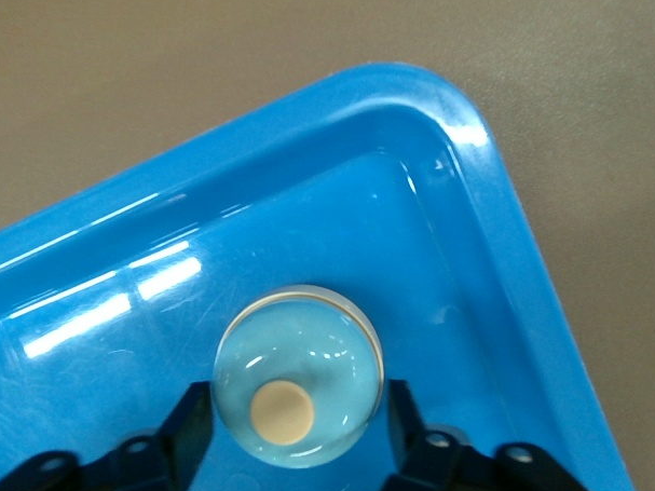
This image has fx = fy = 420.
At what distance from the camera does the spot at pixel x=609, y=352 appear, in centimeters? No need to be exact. 16
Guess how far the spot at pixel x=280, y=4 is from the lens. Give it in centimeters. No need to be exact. 16
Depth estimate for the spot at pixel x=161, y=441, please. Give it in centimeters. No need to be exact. 12
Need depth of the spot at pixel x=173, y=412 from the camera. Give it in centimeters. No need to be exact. 13
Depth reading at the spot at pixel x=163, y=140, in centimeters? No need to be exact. 17
